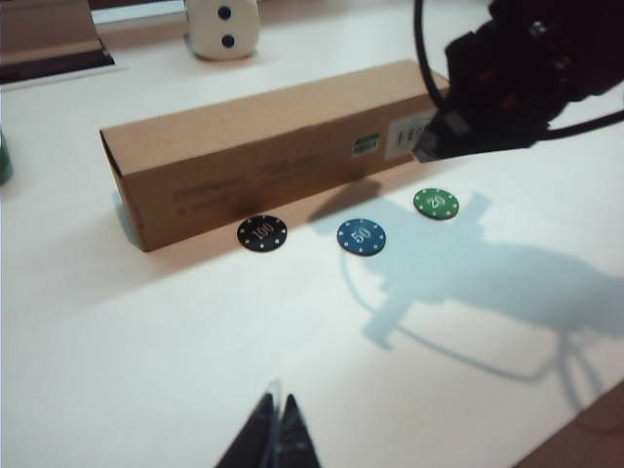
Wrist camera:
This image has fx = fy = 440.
**Straight-line distance from the fingertips of the gripper to the chip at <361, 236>: greater than 0.13 m?**
yep

**Toward which side of the frame must the chip be moved to get to the box at <200, 170>? Say left or right.**
left

